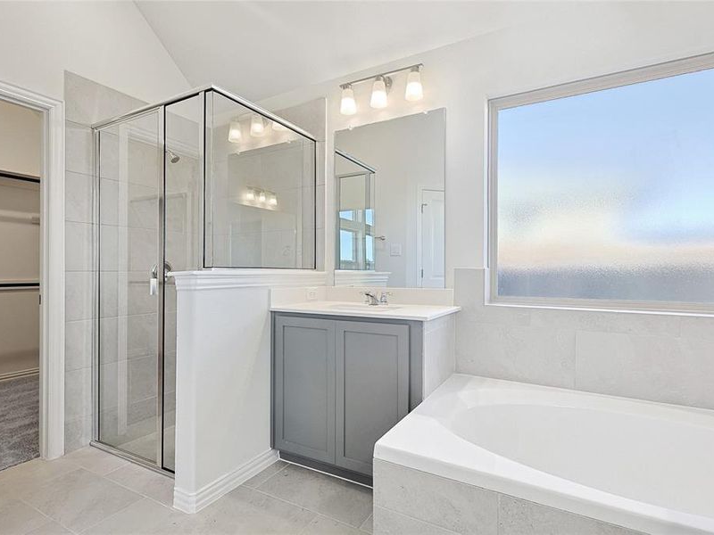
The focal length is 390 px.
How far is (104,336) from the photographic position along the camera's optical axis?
2371 millimetres

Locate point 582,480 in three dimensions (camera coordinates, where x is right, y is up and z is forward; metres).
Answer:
(0.93, -0.88, 1.62)

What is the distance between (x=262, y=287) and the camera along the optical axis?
2.12 m

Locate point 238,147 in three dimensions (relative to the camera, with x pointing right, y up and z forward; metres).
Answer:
(-0.68, 0.69, 2.21)

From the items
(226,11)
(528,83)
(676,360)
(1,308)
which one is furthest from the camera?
(1,308)

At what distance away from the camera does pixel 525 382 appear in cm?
204

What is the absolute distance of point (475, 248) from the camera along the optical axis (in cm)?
220

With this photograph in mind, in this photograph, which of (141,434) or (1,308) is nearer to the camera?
(141,434)

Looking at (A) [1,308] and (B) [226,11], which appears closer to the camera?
(B) [226,11]

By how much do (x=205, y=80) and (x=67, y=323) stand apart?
6.58 ft

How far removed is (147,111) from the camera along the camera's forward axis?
223 cm

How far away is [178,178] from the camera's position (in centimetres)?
215

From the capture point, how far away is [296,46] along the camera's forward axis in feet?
8.48

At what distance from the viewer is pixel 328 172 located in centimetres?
271

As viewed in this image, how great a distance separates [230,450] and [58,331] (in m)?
1.25

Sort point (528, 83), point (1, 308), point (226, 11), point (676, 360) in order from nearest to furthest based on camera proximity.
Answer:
point (676, 360)
point (528, 83)
point (226, 11)
point (1, 308)

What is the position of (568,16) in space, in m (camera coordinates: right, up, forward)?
(1.06, 1.26, 1.96)

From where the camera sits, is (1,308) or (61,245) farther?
(1,308)

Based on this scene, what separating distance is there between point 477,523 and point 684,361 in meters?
1.28

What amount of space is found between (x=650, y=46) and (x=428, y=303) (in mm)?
1623

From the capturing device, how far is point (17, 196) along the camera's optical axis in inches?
145

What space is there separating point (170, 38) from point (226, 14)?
0.54 m

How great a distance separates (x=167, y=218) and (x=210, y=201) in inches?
13.4
